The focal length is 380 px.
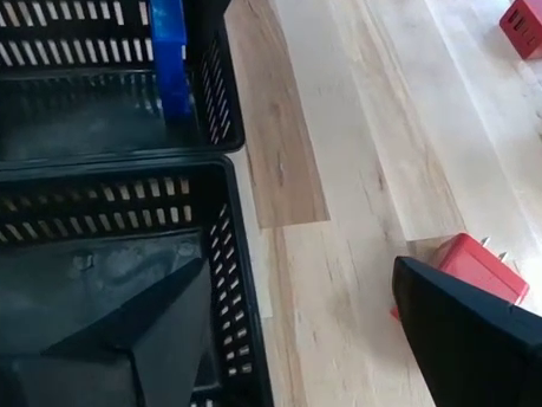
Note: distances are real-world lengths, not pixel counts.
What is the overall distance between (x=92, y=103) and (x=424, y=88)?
0.753 feet

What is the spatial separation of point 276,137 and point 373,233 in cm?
8.5

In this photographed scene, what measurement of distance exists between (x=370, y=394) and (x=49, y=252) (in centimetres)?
17.8

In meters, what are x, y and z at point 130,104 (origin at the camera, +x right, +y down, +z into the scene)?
(-0.087, -0.061, 0.238)

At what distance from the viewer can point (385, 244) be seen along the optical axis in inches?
8.89

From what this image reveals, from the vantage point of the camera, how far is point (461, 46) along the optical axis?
308 millimetres

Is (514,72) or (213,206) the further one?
(514,72)

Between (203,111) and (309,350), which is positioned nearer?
(309,350)

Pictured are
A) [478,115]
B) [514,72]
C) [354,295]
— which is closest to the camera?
[354,295]

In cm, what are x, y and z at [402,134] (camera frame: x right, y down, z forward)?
(9.0, -4.7, 26.2)

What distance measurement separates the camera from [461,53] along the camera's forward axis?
0.304m

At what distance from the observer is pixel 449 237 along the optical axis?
0.768 ft

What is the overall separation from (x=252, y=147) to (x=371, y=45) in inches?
5.28

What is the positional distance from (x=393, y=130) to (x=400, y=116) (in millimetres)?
14

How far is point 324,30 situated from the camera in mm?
292

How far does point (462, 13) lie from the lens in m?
0.325

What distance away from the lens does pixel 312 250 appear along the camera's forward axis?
0.714ft

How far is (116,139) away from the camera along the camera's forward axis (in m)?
0.227

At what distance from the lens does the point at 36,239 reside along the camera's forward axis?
0.192 meters

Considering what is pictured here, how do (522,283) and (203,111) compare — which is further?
(203,111)

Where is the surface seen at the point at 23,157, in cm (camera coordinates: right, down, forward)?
(-13.9, -2.5, 21.4)

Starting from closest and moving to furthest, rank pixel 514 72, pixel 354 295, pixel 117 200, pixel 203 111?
pixel 117 200 → pixel 354 295 → pixel 203 111 → pixel 514 72

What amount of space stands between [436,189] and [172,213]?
166 mm
